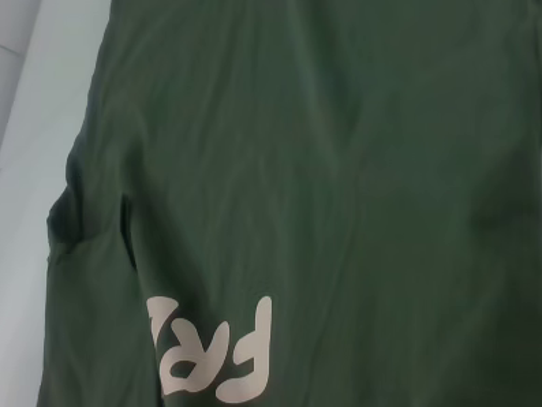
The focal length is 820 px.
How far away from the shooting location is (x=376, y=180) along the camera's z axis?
0.335 metres

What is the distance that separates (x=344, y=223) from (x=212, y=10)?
0.932 ft

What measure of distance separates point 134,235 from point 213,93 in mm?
103

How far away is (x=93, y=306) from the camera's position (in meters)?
0.542

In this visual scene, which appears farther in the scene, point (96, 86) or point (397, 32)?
point (96, 86)

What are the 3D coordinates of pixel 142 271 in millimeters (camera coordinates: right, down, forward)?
(-73, 38, 473)

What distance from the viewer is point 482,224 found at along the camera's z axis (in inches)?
11.19

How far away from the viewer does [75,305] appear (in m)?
0.556

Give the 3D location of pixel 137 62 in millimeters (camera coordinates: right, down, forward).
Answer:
(-109, -116, 680)

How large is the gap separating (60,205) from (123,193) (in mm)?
130

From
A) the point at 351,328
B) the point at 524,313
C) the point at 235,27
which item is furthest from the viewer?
the point at 235,27

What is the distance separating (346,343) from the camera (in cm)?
32.3

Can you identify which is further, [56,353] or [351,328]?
[56,353]

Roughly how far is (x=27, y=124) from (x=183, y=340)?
24.71 inches

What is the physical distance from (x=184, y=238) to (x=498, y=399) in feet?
0.841

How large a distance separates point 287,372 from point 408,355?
0.074 metres

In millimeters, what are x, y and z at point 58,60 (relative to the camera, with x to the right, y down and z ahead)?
(-244, -164, 956)

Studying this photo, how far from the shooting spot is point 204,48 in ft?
1.864

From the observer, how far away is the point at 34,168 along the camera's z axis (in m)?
0.865

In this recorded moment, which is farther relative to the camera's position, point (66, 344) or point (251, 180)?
point (66, 344)

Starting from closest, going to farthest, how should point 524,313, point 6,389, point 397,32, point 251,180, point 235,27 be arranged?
1. point 524,313
2. point 397,32
3. point 251,180
4. point 235,27
5. point 6,389

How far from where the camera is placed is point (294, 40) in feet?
1.488

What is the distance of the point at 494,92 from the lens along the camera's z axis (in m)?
0.301
